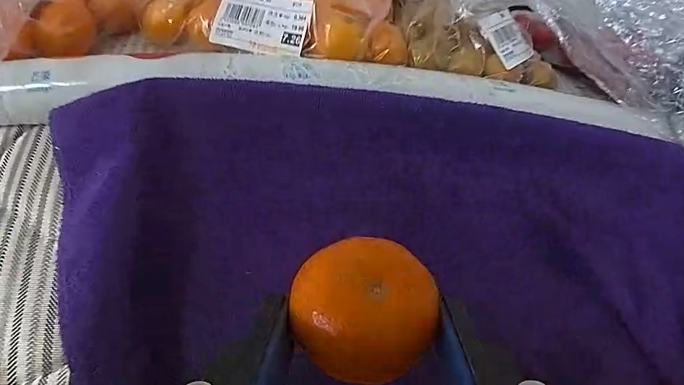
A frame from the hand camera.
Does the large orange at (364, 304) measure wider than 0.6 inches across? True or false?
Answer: True
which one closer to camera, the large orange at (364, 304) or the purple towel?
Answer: The large orange
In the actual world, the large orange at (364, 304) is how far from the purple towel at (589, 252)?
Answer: 6.1 inches
